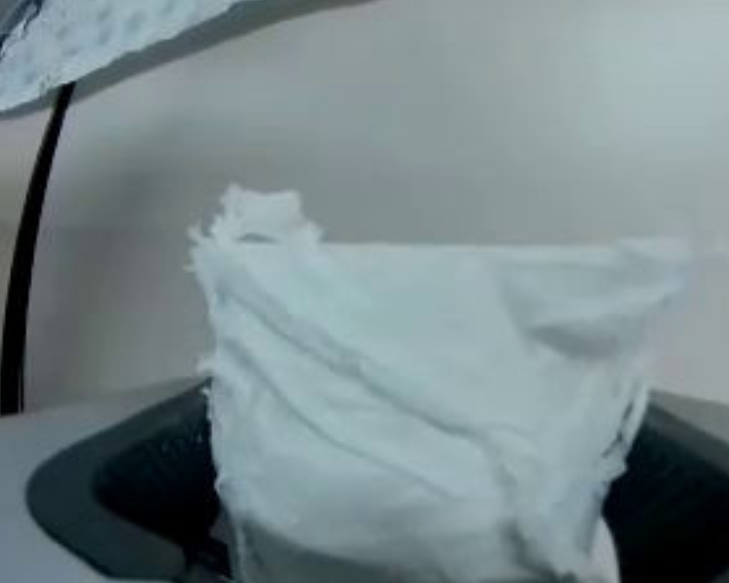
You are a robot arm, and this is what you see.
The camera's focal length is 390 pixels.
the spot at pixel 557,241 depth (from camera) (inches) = 7.7
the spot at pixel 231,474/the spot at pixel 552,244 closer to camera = spot at pixel 231,474
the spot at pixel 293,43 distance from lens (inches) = 11.4
